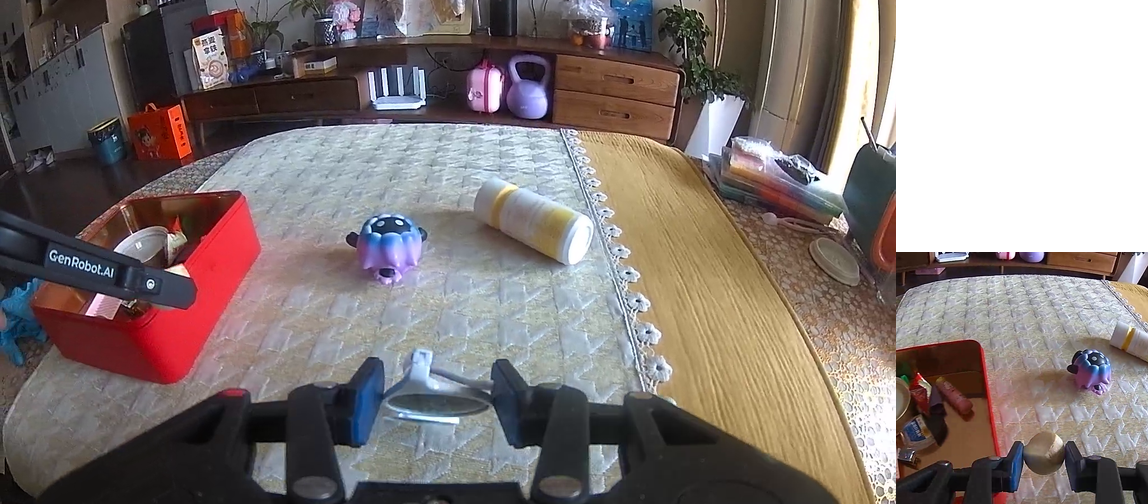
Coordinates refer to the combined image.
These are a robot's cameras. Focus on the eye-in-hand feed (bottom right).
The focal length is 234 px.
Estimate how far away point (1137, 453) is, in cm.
25.8
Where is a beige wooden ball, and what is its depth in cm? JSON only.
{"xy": [1044, 453], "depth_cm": 12.9}
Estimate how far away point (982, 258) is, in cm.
145.5
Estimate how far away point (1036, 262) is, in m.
1.442
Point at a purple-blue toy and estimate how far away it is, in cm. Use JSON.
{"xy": [1092, 371], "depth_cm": 28.2}
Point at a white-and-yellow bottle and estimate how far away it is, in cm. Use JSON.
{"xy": [1141, 344], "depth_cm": 34.8}
